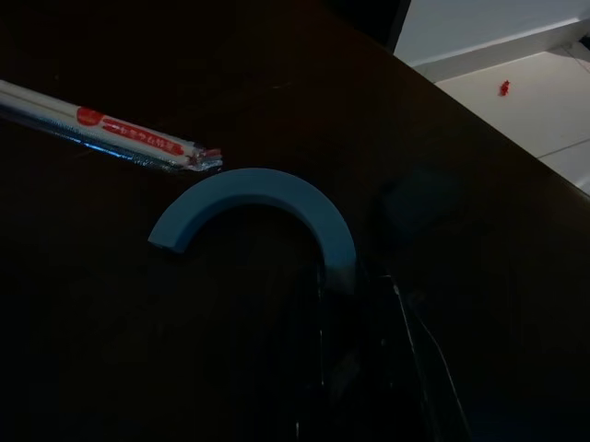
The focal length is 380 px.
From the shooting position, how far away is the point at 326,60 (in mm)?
163

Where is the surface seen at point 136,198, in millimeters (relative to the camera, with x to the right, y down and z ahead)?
(-55, -8, 126)

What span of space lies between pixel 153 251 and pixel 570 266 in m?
0.14

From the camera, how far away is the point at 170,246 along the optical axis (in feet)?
0.38

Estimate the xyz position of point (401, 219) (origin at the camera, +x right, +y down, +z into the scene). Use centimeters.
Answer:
(3.5, -0.1, 13.0)

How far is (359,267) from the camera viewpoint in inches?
4.11

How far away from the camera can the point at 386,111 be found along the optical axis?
0.15m

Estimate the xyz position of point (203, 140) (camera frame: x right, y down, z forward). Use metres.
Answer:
(-0.036, -0.030, 0.139)

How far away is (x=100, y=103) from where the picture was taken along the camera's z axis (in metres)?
0.14

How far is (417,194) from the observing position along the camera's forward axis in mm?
135

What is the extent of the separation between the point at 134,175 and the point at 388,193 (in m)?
0.09

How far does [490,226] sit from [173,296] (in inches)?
4.28

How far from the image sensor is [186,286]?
0.369ft

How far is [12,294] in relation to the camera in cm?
10.8

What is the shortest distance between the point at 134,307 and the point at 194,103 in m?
0.08

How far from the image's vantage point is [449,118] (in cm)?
15.2

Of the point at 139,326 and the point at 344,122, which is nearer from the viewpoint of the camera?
the point at 139,326

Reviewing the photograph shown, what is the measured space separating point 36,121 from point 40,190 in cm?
3.1

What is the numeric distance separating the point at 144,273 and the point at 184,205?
0.02 m
